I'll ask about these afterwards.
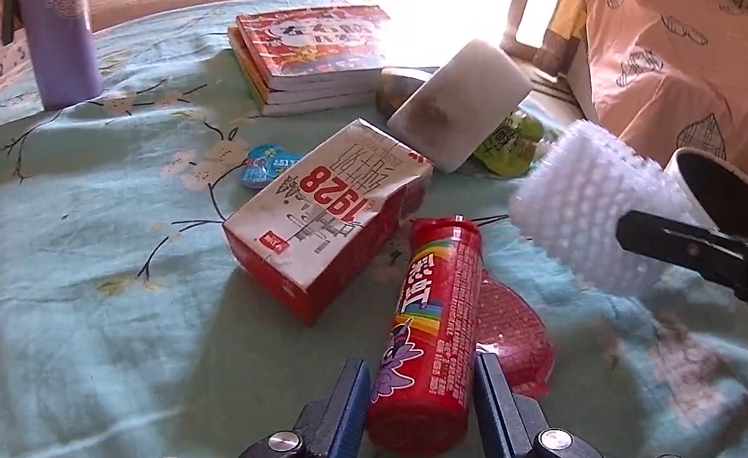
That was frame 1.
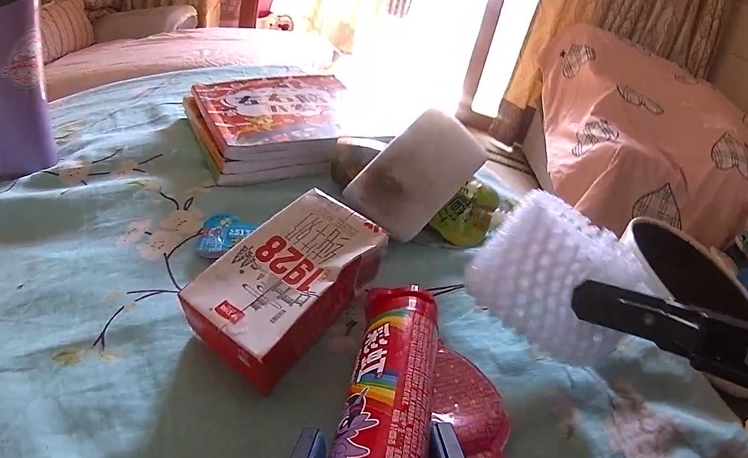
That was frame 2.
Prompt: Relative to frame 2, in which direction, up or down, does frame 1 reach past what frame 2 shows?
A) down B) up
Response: A

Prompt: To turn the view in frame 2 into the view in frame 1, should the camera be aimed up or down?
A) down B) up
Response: A

